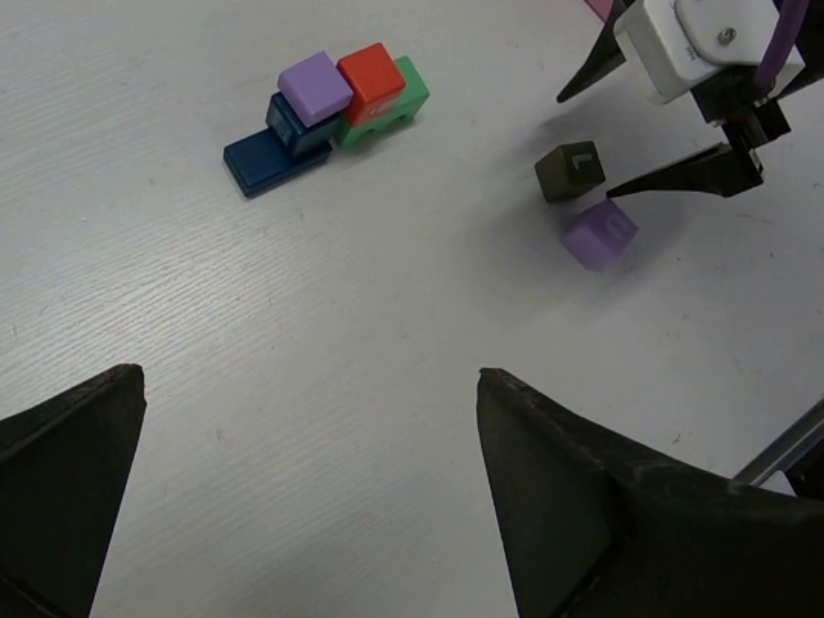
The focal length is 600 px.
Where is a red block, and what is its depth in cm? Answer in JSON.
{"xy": [368, 69], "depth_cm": 33.1}
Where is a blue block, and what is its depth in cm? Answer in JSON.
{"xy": [259, 164], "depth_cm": 35.3}
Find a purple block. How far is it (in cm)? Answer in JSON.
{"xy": [314, 88], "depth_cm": 32.1}
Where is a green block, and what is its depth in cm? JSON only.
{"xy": [412, 95], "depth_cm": 36.9}
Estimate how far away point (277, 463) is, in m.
0.336
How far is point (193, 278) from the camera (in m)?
0.345
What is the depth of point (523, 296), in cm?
39.3
